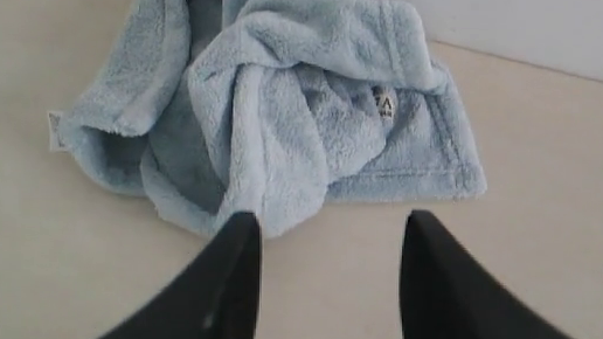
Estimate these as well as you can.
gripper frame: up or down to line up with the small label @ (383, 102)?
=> down
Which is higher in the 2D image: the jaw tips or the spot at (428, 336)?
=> the jaw tips
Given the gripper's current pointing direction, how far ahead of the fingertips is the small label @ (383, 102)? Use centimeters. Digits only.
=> 28.5
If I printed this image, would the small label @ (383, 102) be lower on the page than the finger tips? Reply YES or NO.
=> NO
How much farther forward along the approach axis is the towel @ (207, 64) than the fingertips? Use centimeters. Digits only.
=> 23.4
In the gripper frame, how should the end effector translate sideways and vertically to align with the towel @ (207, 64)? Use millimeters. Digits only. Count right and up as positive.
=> (-75, -31)
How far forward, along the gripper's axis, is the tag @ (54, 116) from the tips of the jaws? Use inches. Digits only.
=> 11.4
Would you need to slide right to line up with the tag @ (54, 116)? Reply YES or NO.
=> NO
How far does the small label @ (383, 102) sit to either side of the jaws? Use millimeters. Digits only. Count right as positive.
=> 37
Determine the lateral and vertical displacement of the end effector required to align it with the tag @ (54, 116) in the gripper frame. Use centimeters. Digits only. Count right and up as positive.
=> (-20.1, -8.7)
